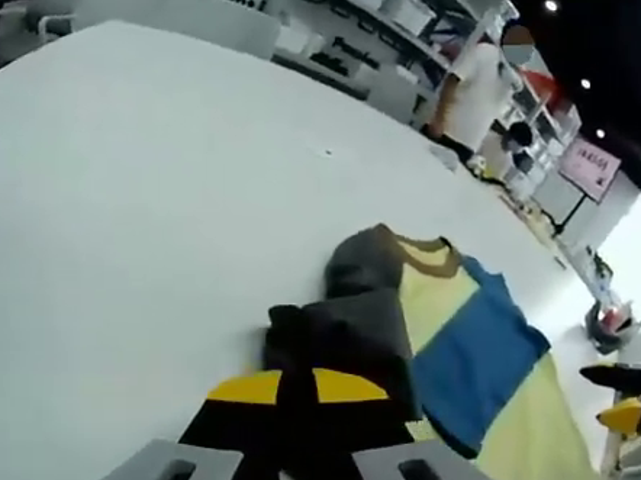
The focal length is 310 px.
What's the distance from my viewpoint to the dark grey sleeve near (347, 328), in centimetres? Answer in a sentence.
The z-distance from the camera to the dark grey sleeve near (347, 328) is 14.2 centimetres.
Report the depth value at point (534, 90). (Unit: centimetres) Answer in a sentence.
The distance from the camera to point (534, 90) is 256.7 centimetres.
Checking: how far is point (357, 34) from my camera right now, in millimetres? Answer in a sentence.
Point (357, 34) lies at roughly 2332 millimetres from the camera.
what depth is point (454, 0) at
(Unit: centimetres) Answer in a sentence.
The distance between the lens and point (454, 0) is 175.0 centimetres.
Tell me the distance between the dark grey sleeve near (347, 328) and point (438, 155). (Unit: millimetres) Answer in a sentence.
The Euclidean distance from the dark grey sleeve near (347, 328) to point (438, 155) measures 966 millimetres.
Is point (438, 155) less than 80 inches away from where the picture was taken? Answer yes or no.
yes
